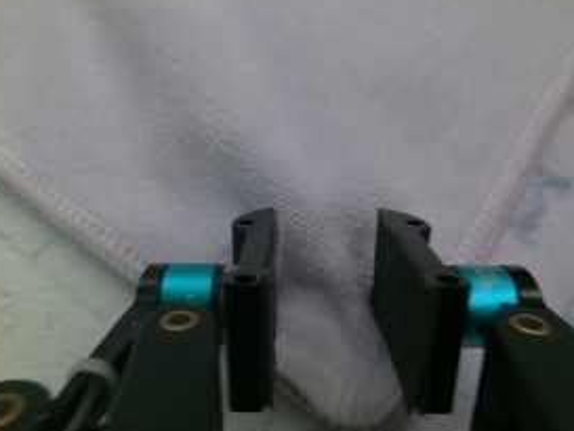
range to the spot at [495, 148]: 13.0 cm
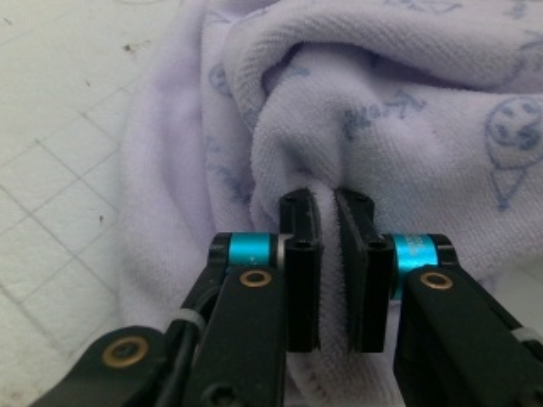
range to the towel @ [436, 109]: 9.8 cm
